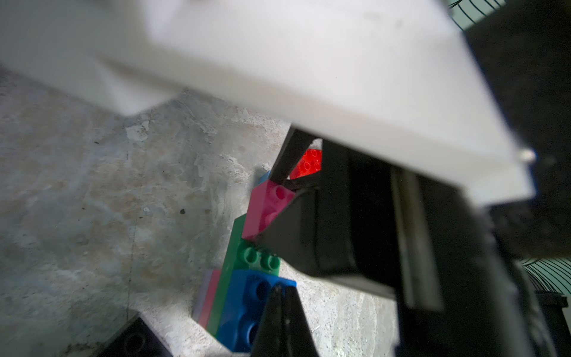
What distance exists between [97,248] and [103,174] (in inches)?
1.87

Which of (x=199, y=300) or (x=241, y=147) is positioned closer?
(x=199, y=300)

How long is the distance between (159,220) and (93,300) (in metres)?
0.055

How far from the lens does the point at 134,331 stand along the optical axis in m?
0.113

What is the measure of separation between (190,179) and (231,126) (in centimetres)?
7.0

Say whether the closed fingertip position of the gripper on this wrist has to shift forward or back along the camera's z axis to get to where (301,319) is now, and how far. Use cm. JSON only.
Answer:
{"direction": "back", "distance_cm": 2.3}

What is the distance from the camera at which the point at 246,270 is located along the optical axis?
0.335ft

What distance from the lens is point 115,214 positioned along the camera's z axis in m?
0.139

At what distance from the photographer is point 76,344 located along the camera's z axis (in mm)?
112

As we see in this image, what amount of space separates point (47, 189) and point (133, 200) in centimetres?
4.4

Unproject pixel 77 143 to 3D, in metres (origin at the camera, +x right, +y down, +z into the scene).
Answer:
(-0.142, -0.025, 0.139)

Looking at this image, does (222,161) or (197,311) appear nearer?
(197,311)

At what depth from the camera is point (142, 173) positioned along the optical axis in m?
0.155

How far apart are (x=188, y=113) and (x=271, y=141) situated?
9.0 cm

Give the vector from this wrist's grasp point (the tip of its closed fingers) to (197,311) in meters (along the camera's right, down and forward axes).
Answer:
(-0.058, 0.033, 0.042)

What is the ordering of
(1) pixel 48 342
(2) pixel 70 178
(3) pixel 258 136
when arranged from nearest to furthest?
(1) pixel 48 342 → (2) pixel 70 178 → (3) pixel 258 136

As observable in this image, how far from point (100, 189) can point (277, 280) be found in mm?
134

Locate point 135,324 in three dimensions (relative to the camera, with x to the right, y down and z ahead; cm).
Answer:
(-8.6, 7.8, 11.7)

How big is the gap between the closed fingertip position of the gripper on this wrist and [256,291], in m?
0.013

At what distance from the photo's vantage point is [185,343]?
0.449ft

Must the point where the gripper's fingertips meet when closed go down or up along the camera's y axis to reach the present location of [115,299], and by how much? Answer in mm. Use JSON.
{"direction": "down", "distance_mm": 19}

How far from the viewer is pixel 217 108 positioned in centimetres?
20.9

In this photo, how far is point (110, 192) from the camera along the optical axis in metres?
0.141

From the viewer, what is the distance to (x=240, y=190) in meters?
0.194

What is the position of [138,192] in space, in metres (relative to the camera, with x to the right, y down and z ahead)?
(-0.107, 0.008, 0.149)

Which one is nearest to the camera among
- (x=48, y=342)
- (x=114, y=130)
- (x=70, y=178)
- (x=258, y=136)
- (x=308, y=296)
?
(x=48, y=342)

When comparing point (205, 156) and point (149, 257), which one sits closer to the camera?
point (149, 257)
